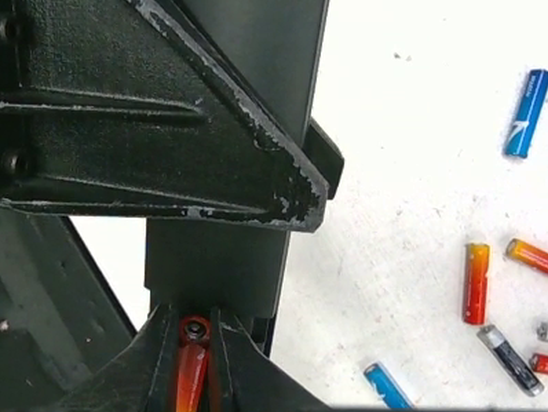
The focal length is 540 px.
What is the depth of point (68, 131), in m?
0.13
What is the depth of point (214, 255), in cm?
14.1
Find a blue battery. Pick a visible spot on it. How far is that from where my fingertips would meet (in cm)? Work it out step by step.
Where the fingertips would meet: at (193, 320), depth ≈ 14.9 cm
Blue battery: at (539, 80), depth ≈ 26.5 cm
Forward = object depth - fingertip depth = 26.5 - 14.9 = 11.6 cm
Right of the fingertips ≈ 16.8 cm
Down from the fingertips ≈ -10.3 cm
Total distance = √(forward² + right² + down²) = √(11.6² + 16.8² + (-10.3)²) = 22.9 cm
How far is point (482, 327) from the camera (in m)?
0.29
